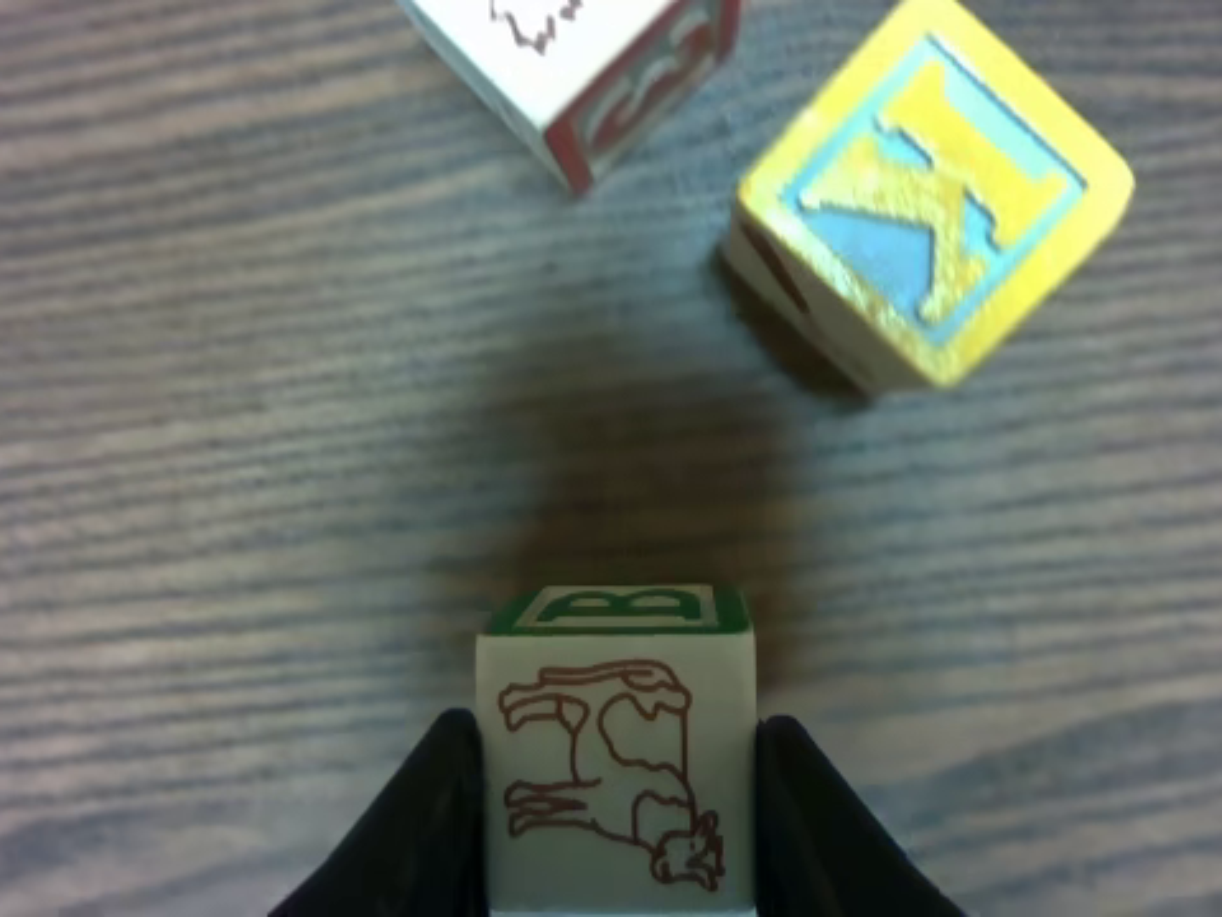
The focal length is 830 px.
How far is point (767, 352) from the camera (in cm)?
11.5
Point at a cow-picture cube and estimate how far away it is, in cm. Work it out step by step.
Pixel: (617, 663)
Endpoints: (484, 750), (752, 750)
Apparent size = 752 − 484 = 268 px
Physical size ≈ 2.7 cm
Depth = focal length × physical size ÷ apparent size = 830 × 2.7 ÷ 268 = 8.4 cm
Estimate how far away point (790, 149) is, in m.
0.083
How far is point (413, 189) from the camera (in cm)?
11.6
